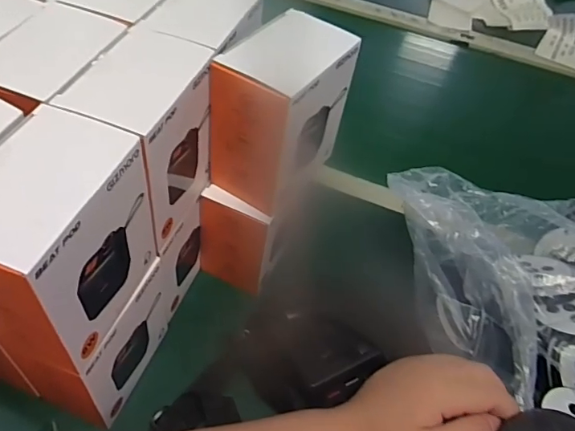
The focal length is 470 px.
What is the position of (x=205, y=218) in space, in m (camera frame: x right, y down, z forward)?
(-0.071, 0.003, 0.400)

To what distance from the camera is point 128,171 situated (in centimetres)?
24.9

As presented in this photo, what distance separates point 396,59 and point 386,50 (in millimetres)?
26

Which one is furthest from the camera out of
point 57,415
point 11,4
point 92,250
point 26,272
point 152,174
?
point 57,415

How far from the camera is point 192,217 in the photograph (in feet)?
1.269

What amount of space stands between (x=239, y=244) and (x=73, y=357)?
17.5cm

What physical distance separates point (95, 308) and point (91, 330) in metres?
0.014

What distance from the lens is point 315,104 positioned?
33.6cm

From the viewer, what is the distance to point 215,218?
393 mm

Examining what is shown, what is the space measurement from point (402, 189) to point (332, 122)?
95 mm

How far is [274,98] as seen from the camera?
0.299 m

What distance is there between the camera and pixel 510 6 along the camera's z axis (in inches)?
35.59

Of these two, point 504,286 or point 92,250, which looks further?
point 504,286

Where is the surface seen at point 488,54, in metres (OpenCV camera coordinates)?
(0.339, -0.272, 0.834)

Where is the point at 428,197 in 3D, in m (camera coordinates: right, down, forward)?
(0.122, -0.016, 0.422)

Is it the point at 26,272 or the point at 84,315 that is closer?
the point at 26,272

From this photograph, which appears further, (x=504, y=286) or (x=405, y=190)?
(x=405, y=190)

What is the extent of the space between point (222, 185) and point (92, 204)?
0.167m

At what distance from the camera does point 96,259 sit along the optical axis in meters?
0.245

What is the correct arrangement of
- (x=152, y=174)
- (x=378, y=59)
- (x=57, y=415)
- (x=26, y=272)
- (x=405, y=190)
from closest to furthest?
(x=26, y=272) → (x=152, y=174) → (x=57, y=415) → (x=405, y=190) → (x=378, y=59)

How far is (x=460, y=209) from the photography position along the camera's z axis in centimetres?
42.6

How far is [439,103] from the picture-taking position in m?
0.902

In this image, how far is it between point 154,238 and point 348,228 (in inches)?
10.90
